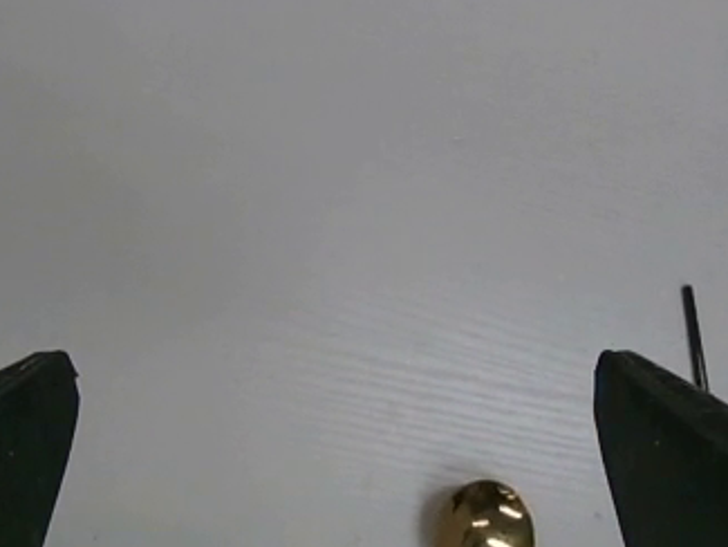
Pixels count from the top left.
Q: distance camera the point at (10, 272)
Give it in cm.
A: 31.8 cm or so.
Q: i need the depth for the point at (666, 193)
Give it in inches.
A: 15.4 in or so.
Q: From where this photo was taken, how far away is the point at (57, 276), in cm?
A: The point at (57, 276) sits about 32.1 cm away.
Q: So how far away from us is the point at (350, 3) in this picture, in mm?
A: Somewhere near 378 mm.
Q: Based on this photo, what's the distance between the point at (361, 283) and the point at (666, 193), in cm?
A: Best guess: 14.8 cm.
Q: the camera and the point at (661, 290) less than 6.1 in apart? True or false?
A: False.
